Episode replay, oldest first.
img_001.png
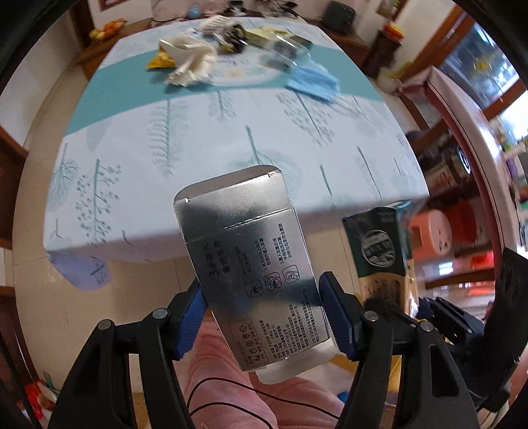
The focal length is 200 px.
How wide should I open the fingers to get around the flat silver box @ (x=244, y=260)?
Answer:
6.0 centimeters
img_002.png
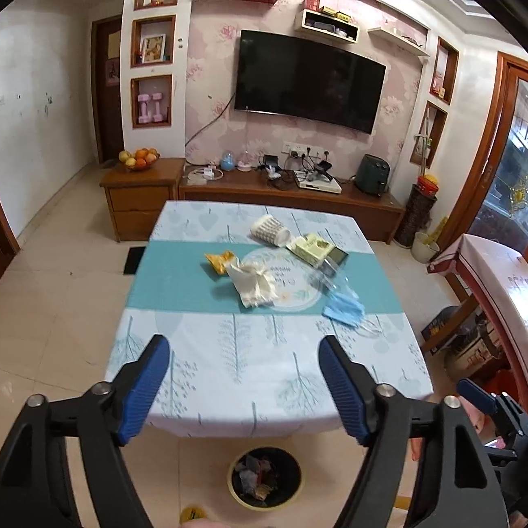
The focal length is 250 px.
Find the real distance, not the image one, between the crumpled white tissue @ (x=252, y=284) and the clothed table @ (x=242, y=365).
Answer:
16.8 centimeters
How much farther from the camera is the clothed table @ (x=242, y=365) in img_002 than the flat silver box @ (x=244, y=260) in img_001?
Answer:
32.4 centimeters
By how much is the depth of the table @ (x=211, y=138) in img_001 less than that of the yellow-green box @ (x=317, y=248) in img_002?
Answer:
39.8 centimeters
